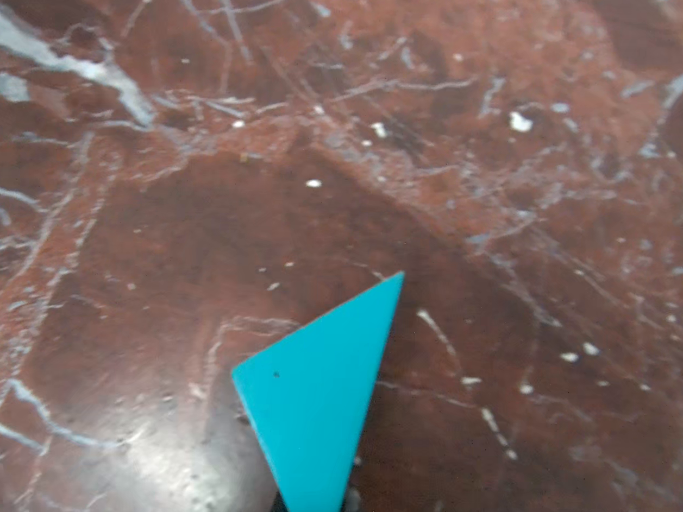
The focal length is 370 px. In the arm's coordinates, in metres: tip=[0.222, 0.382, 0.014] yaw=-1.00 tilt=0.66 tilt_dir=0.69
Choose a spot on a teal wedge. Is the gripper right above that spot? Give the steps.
Teal wedge: at (317, 403)
Going straight down, the gripper lands at: (306, 491)
Gap right in the image ≈ 0.003 m
Gap up in the image ≈ 0.022 m
Image right, in the arm's axes = (cos(yaw), sin(yaw)) = (cos(-1.00), sin(-1.00)) = (0.540, -0.841)
Image up, in the arm's axes = (-sin(yaw), cos(yaw)) = (0.841, 0.540)
Move = gap right * image right + gap up * image up = 0.003 * (0.540, -0.841) + 0.022 * (0.841, 0.540) = (0.020, 0.009) m
Target = tip + move = (0.222, 0.382) + (0.020, 0.009) = (0.242, 0.391) m
Distance to move = sqrt(0.020^2 + 0.009^2) = 0.022 m
Lined up (within 0.02 m)? 0.022 >= 0.02, so no
